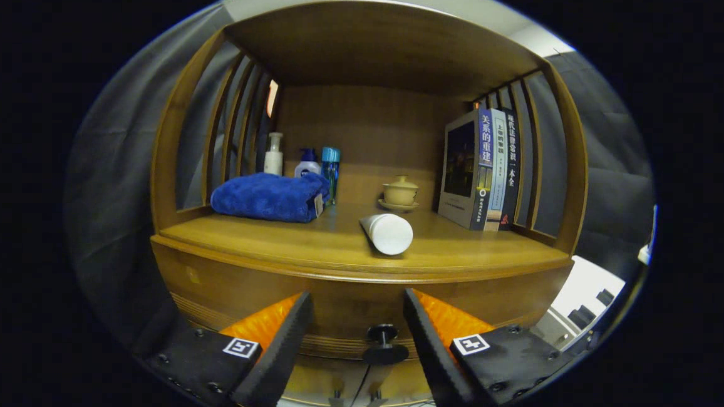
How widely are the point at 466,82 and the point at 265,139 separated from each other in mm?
570

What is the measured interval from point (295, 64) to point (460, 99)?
493 millimetres

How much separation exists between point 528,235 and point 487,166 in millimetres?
163

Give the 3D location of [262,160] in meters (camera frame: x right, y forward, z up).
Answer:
(-0.262, 0.479, 0.133)

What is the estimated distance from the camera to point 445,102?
1.650 ft

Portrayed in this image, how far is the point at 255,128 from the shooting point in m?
0.415

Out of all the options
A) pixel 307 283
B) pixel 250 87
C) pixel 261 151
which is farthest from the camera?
pixel 261 151

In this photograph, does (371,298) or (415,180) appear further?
(415,180)

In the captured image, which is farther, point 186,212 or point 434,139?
point 434,139

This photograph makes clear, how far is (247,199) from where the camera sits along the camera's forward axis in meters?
0.271

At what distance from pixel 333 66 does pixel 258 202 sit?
428 millimetres

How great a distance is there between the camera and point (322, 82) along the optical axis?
1.591 ft

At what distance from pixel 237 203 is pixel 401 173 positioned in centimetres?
41.3

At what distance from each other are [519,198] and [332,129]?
1.629 feet

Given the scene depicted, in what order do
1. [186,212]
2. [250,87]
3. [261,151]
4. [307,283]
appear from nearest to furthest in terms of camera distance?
[307,283] → [186,212] → [250,87] → [261,151]

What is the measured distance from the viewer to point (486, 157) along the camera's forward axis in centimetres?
29.4

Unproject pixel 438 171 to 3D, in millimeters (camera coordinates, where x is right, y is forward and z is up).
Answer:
(216, 536, 104)

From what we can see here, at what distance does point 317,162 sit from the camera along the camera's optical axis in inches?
20.61

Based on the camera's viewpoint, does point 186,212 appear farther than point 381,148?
No

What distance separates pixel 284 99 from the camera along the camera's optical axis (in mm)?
506

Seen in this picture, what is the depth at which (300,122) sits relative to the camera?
0.518 meters

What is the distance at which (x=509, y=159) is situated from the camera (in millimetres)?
291

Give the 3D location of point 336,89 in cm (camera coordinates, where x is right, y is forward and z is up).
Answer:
(-7.5, 50.5, 38.9)
